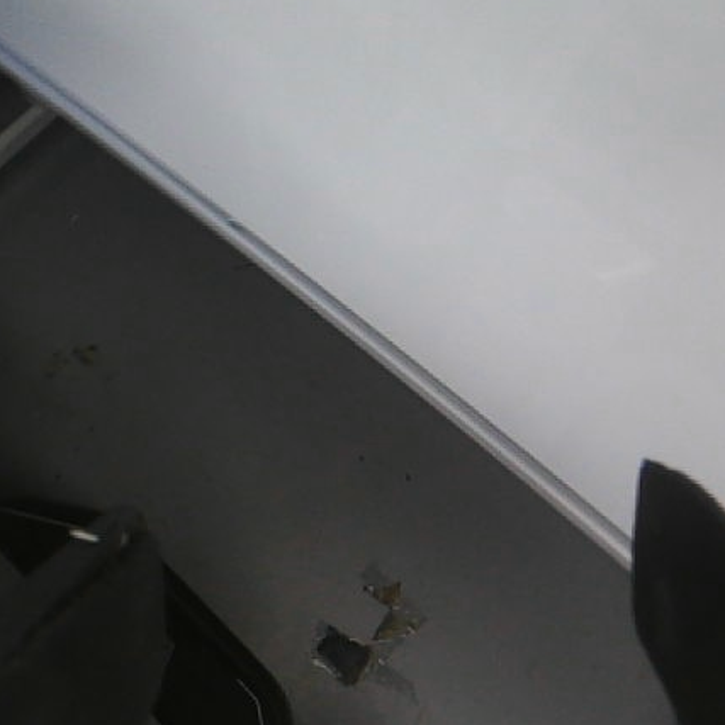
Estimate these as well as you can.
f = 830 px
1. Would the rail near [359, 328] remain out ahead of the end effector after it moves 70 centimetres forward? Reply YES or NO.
NO
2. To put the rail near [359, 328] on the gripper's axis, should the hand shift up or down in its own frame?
down
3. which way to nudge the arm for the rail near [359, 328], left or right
left
